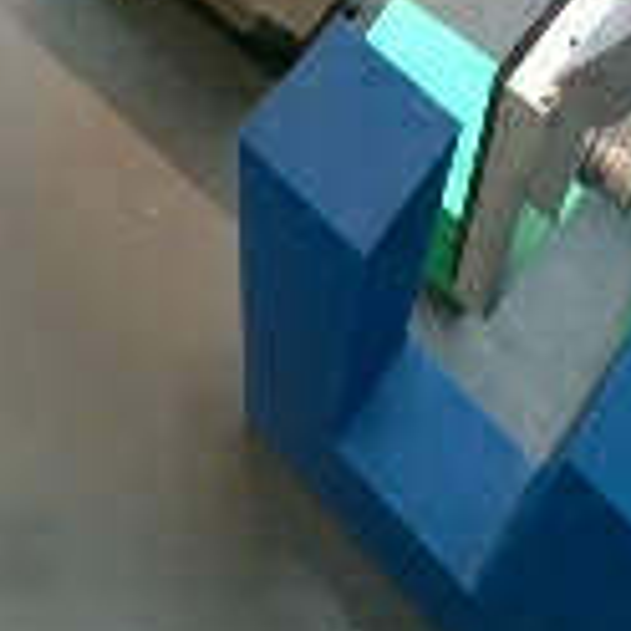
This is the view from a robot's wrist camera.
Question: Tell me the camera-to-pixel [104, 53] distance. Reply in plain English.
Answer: It's 0.276 meters away.

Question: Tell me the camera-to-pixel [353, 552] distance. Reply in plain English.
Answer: It's 0.220 meters away.

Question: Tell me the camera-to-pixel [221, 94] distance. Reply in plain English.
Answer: It's 0.273 meters away.

